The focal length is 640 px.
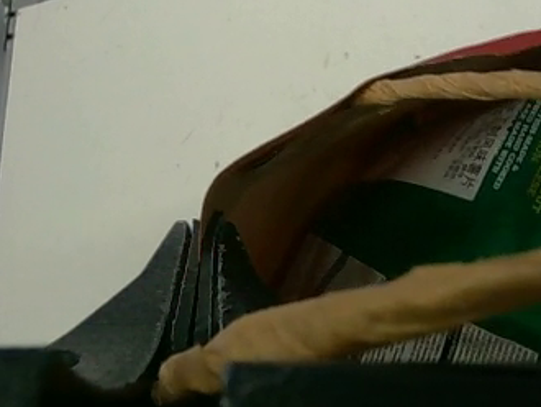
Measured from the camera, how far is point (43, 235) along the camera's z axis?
0.516 metres

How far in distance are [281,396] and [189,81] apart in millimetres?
514

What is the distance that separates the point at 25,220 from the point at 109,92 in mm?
131

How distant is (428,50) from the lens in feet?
1.593

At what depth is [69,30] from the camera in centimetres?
59.6

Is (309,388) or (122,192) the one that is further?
(122,192)

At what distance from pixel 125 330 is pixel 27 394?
0.056 metres

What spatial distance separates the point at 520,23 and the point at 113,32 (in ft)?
1.141

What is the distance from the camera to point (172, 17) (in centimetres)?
56.7

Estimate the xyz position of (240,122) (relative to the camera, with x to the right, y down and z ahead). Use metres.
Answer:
(-0.025, -0.065, 0.505)

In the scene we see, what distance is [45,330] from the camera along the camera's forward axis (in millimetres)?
483

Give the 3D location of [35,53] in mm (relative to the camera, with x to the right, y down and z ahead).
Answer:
(-227, -144, 597)

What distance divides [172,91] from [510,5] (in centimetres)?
27.5

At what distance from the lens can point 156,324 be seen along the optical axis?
95 millimetres

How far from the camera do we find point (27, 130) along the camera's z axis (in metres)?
0.562

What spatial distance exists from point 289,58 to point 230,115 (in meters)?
0.067

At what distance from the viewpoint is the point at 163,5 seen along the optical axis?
0.575 meters

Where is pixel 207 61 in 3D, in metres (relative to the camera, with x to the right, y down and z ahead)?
(-0.054, -0.121, 0.537)

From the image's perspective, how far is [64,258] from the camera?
503mm
